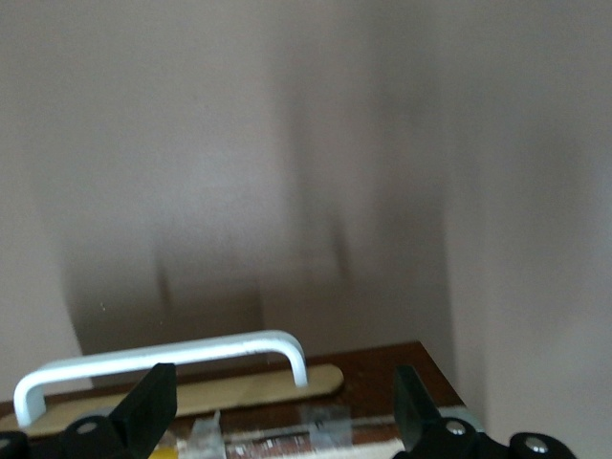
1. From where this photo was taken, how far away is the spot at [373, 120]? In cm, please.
31.7 centimeters
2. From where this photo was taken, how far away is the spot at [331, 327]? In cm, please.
35.6 centimeters
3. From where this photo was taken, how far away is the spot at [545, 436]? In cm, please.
9.7 centimeters
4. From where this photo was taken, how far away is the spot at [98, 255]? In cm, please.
33.7 centimeters
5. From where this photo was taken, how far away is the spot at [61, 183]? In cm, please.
32.3 centimeters
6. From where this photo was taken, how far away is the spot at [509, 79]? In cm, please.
31.2 centimeters
